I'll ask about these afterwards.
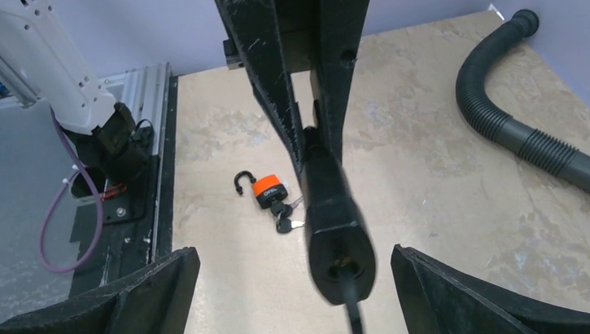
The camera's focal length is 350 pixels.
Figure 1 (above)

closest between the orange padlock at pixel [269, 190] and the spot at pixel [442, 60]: The orange padlock at pixel [269, 190].
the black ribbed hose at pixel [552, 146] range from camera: 491 mm.
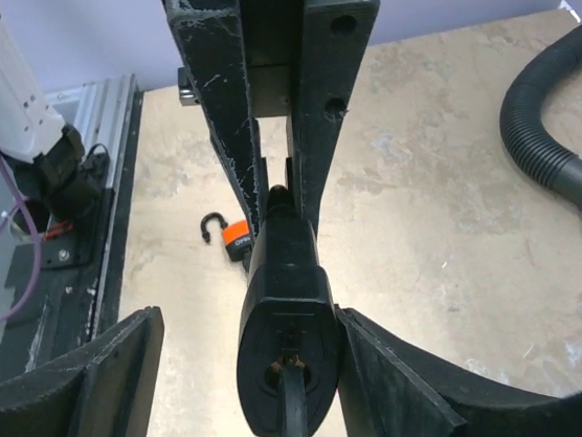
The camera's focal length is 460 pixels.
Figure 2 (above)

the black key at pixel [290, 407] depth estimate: 116 mm.
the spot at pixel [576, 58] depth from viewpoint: 645 mm.
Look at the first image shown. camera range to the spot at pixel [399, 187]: 534 mm.
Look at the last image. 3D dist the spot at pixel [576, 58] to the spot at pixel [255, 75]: 632 mm.
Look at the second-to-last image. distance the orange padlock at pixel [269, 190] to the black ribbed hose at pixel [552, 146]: 409 mm.
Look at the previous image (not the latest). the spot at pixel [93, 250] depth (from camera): 530 mm.
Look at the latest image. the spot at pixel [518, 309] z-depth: 478 mm.
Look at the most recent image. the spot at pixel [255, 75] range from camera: 181 mm.
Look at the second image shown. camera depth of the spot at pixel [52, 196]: 550 mm.
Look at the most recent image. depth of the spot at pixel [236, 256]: 541 mm.
